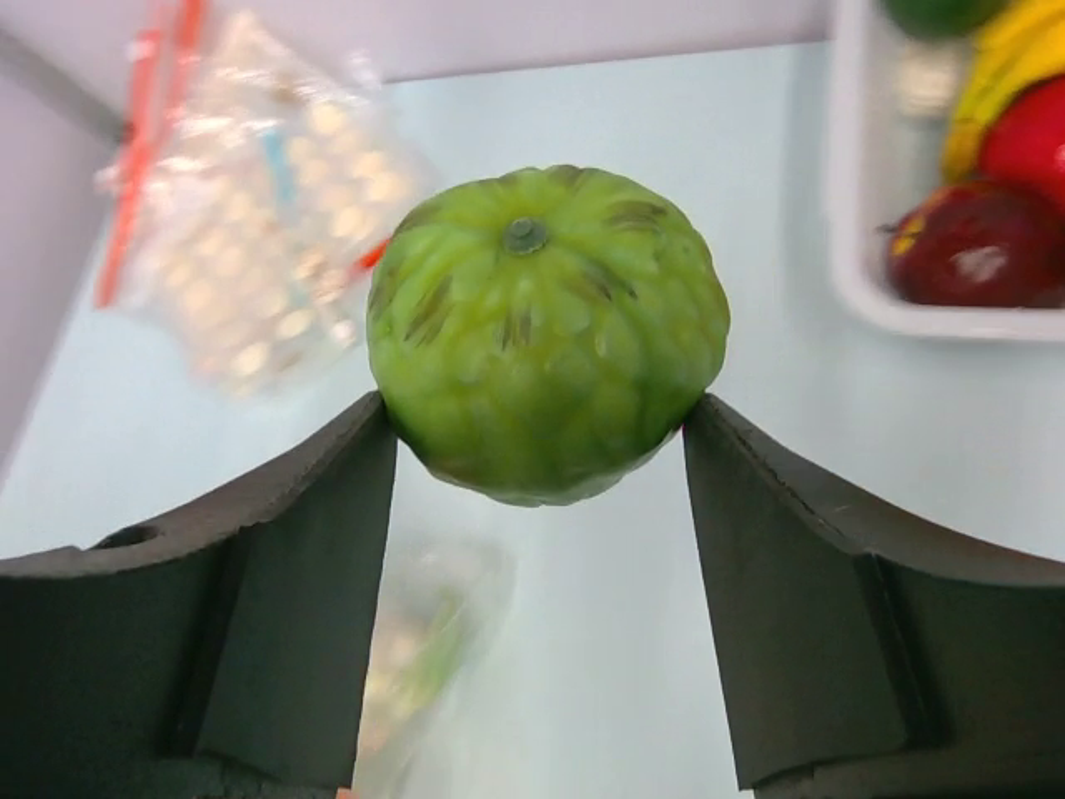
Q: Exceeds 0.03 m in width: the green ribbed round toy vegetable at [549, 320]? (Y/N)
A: Y
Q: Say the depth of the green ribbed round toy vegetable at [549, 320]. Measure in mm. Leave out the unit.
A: 110
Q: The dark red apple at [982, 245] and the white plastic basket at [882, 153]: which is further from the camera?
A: white plastic basket
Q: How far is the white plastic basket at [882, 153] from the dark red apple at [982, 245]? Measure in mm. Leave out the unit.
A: 91
